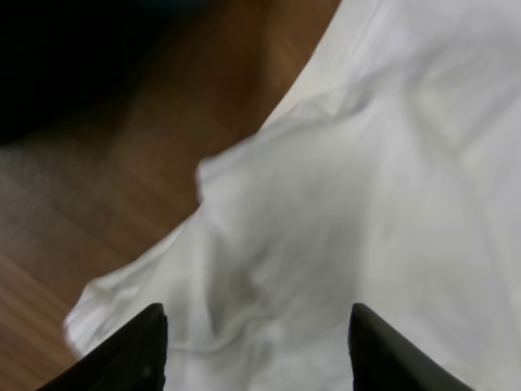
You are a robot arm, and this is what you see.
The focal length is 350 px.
The left-right offset of the white garment located at [408, 200] with respect to the end effector is 6.8 cm right.
